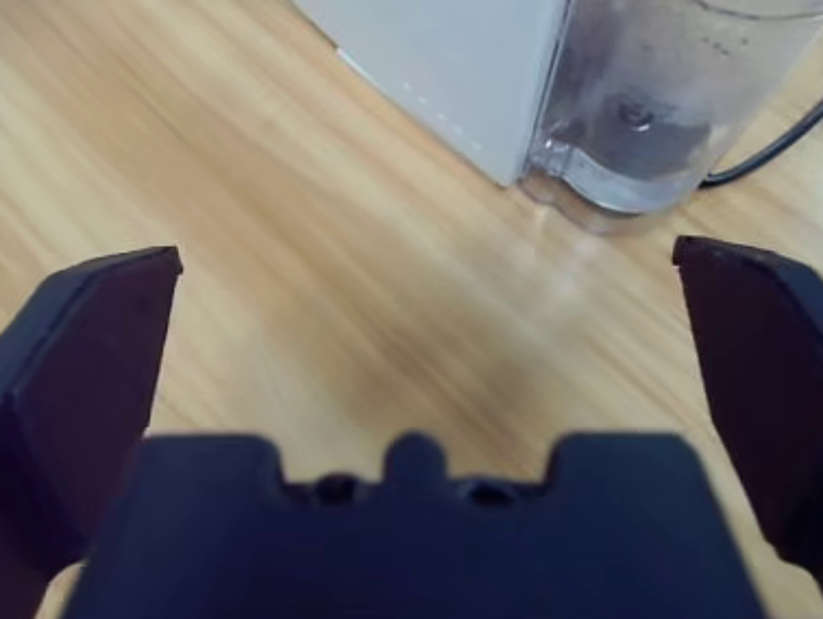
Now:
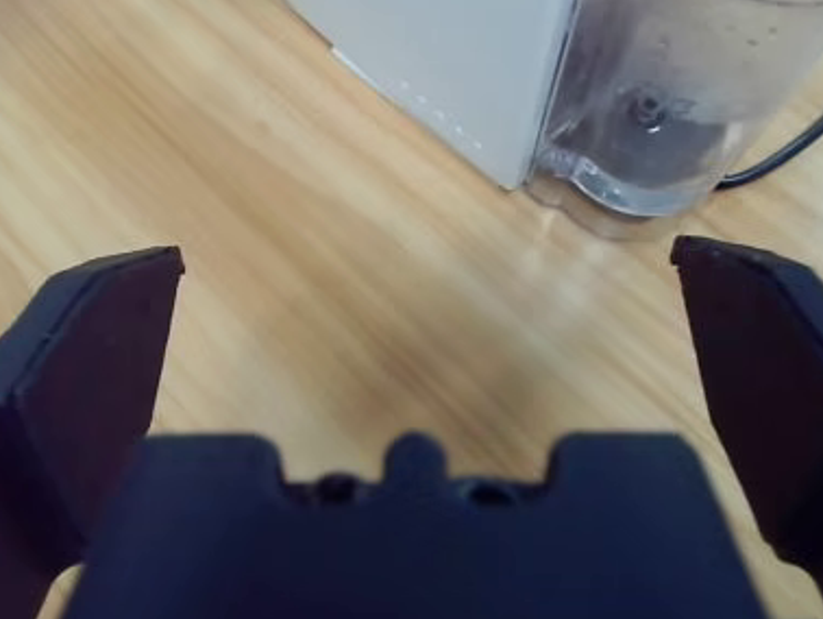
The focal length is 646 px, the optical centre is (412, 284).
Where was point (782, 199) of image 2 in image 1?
[764, 197]
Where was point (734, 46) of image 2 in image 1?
[711, 56]
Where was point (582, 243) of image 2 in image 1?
[574, 238]
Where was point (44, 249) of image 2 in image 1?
[62, 241]
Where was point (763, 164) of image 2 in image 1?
[746, 163]
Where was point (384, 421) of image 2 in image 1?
[387, 412]
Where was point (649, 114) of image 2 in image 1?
[639, 114]
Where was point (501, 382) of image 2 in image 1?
[496, 368]
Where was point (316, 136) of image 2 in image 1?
[321, 133]
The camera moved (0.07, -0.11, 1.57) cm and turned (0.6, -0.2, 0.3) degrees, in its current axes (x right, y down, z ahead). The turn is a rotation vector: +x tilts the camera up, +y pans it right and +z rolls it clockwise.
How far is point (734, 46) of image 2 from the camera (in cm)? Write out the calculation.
In image 1: (711, 56)
Lens distortion: small
Corrected for the turn = (711, 56) rotated by (-0.6, 0.2, -0.3) degrees = (711, 62)
Disparity in x = 711 - 734 = -23 px
Pixels from centre = 711 - 412 = 299 px
Depth = (focal length * move right - pixels from centre * move ahead) / disparity = (646 * 0.07 - 299 * 1.57) / (-23) = (45.22 - 469.43) / (-23) = -424.21 / (-23) = 18.4 cm
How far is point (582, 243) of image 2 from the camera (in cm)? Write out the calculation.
In image 1: (574, 238)
Lens distortion: small
Corrected for the turn = (574, 238) rotated by (-0.6, 0.2, -0.3) degrees = (576, 244)
Disparity in x = 576 - 582 = -6 px, too small to triangulate
Depth by eye: about 29.6 cm
